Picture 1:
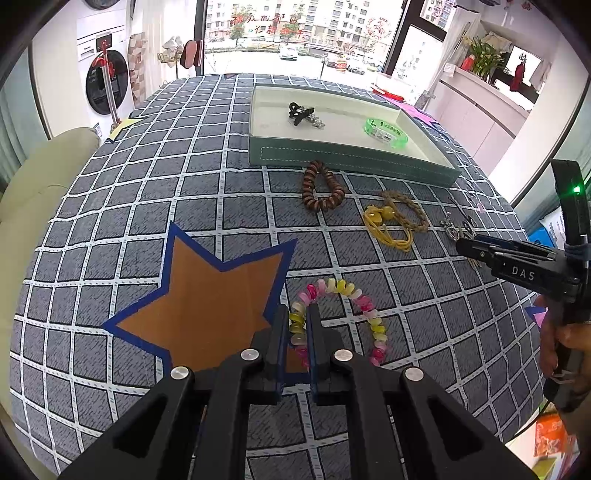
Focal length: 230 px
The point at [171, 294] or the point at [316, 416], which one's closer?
point at [316, 416]
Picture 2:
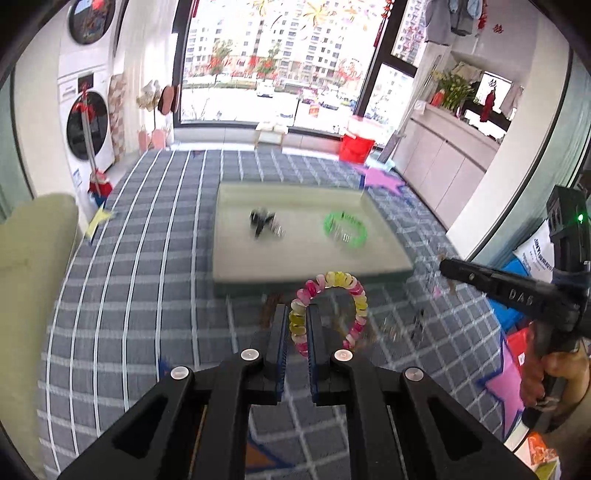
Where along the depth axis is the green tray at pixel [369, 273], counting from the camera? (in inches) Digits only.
11.2
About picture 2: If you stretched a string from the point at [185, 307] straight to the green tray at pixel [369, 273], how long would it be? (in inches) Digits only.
9.1
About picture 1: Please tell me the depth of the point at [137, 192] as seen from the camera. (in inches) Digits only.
7.1
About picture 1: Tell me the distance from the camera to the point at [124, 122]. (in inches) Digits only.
10.2
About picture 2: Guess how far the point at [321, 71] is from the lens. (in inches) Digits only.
62.2
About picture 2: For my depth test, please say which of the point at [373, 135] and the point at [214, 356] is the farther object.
point at [373, 135]
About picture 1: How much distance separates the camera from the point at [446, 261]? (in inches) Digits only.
7.7
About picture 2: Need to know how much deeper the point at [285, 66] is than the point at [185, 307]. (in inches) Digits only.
50.1
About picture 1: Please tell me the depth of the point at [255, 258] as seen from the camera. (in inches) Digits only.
6.4
